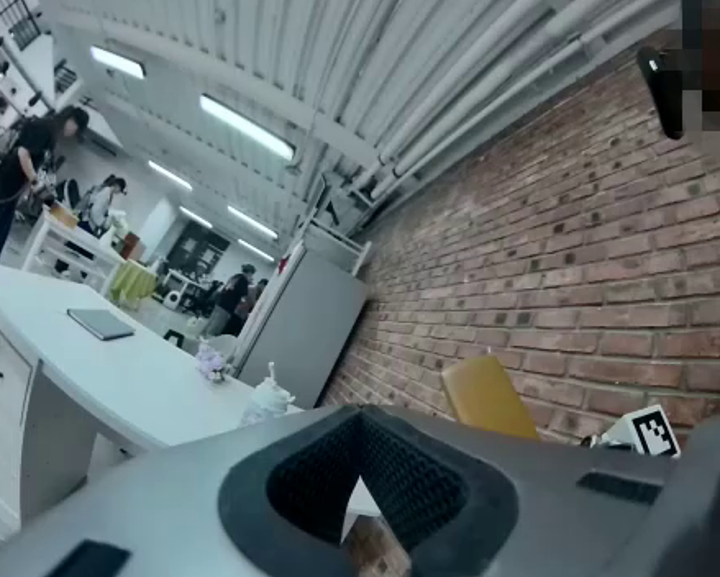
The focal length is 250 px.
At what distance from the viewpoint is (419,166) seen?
1.792 meters

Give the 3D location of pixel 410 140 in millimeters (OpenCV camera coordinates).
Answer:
(476, -1380, 2072)

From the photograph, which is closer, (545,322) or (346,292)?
(545,322)

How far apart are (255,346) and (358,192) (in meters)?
1.931

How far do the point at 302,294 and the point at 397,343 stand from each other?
662 mm

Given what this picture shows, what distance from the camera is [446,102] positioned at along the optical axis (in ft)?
5.087

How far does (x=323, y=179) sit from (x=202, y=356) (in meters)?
2.528

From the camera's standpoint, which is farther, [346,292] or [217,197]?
[217,197]

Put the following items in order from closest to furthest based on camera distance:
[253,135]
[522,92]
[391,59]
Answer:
[522,92]
[391,59]
[253,135]

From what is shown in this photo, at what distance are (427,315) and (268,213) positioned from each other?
14.715ft

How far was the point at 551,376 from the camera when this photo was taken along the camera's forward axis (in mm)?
493

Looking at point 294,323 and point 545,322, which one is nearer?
point 545,322

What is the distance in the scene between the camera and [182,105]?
8.729ft

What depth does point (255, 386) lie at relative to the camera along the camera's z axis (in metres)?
1.341

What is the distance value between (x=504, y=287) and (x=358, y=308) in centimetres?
100.7

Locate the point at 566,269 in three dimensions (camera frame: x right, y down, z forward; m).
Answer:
(0.579, -0.051, 0.579)

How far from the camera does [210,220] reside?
4.730 meters

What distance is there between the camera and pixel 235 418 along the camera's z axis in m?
0.613

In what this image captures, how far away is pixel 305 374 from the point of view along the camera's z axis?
1465mm

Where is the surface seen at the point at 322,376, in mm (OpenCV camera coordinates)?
(-236, 555, 1504)

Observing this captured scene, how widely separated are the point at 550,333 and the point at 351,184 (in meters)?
2.579

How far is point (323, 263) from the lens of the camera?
1.559 m

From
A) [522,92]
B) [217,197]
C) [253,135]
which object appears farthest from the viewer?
[217,197]
